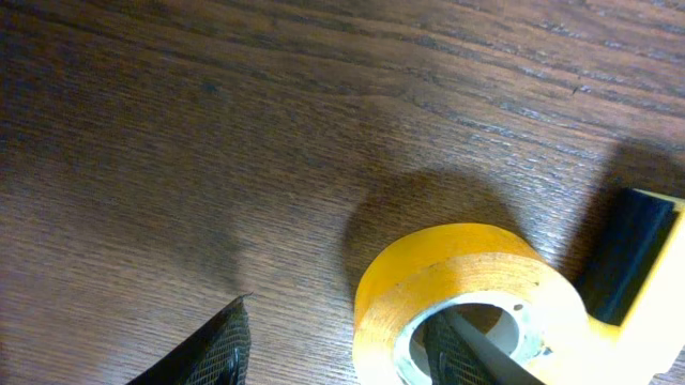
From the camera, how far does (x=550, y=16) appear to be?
8.0 centimetres

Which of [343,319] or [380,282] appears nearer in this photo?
[380,282]

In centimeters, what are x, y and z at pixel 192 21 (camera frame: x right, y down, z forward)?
(-3.6, -4.2, 8.5)

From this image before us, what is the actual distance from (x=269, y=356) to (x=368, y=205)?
6.2cm

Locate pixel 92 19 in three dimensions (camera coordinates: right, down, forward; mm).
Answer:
(-61, -43, 86)

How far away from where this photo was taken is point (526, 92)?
8.6 cm

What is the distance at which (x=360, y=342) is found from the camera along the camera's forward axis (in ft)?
0.28

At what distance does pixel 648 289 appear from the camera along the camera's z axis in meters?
0.08

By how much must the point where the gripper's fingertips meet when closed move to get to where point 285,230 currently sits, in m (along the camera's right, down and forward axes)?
(-0.015, -0.024, 0.005)

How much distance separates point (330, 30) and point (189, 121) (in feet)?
0.14

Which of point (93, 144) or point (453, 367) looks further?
point (93, 144)

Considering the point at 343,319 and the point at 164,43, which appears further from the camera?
the point at 343,319

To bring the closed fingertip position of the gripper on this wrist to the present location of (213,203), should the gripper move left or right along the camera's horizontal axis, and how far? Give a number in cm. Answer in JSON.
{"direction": "left", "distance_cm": 3.6}

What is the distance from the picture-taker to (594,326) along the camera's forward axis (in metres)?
0.09

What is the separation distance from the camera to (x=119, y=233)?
10.3 cm

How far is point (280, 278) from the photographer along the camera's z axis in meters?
0.10

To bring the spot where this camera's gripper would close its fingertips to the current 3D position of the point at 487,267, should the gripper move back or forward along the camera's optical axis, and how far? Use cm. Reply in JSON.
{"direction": "back", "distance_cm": 1.7}

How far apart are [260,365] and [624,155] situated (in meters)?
0.12

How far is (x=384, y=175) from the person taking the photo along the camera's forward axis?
0.09 meters

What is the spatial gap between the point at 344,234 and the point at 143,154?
6.0cm

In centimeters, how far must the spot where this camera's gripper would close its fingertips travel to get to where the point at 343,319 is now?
1.4

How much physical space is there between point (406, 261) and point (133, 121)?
0.08m

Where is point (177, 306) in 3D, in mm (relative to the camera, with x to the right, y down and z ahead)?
(-51, 37, 110)

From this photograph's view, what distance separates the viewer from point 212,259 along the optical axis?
104 mm

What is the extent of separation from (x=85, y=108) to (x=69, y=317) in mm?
70
